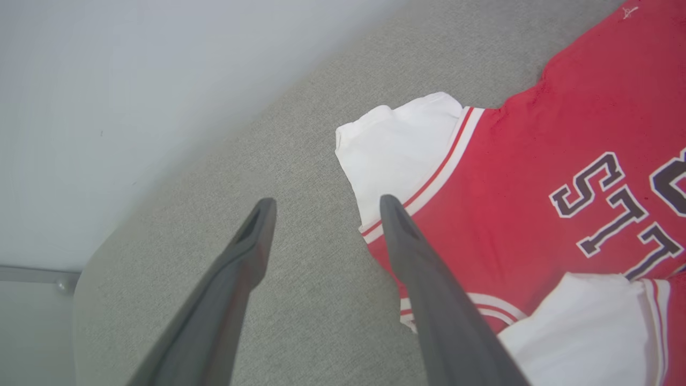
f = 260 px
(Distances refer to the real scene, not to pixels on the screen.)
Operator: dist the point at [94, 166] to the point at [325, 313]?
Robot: 48.6 centimetres
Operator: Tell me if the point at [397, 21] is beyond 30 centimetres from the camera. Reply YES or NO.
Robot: YES
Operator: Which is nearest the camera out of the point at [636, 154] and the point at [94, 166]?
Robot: the point at [636, 154]
